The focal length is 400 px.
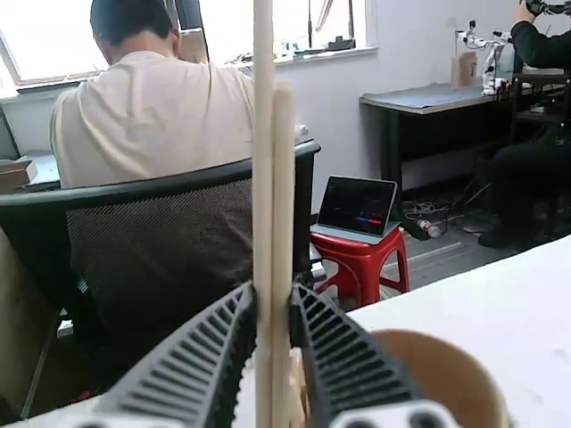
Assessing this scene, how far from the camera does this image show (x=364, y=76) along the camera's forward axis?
2367 millimetres

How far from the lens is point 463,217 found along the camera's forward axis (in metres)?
2.146

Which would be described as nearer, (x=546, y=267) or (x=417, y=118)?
(x=546, y=267)

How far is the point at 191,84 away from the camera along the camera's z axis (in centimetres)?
79.0

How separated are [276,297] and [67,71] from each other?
86.47 inches

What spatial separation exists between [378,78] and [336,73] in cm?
27.3

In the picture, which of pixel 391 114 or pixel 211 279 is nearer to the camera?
pixel 211 279

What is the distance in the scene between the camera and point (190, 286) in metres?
0.736

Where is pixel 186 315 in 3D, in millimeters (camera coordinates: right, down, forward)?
(-168, 200, 767)

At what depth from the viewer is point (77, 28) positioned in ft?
6.267

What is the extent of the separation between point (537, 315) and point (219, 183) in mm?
437

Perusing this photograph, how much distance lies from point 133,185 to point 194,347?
542mm

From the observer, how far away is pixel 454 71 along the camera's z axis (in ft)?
7.551

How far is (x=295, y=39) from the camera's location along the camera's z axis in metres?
2.300

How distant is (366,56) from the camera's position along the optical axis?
233.6 cm

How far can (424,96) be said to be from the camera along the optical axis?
2.162 meters

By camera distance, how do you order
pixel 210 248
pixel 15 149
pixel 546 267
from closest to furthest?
pixel 546 267, pixel 210 248, pixel 15 149

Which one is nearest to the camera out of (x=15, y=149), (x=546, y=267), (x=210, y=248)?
(x=546, y=267)

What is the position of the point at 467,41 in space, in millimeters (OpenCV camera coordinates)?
(1092, -954, 2321)

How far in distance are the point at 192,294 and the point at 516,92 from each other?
77.33 inches

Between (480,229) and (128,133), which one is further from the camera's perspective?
(480,229)

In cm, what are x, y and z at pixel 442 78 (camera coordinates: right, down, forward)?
(102.1, -80.7, 251.0)

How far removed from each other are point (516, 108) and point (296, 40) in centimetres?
119.4
